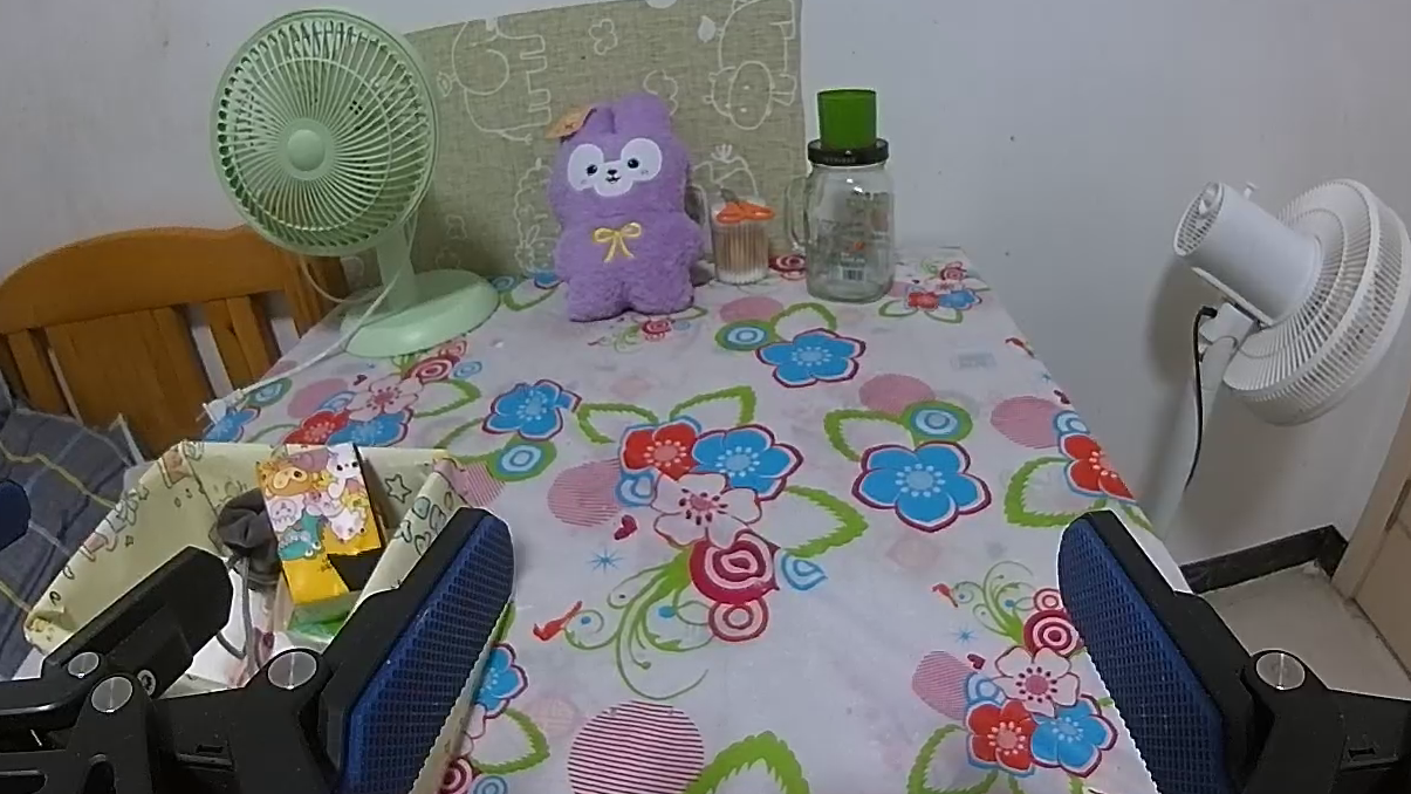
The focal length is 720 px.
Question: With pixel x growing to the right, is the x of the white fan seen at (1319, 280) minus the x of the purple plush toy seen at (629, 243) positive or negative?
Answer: positive

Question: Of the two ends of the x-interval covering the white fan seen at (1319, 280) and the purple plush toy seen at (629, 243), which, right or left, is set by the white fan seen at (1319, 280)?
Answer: right

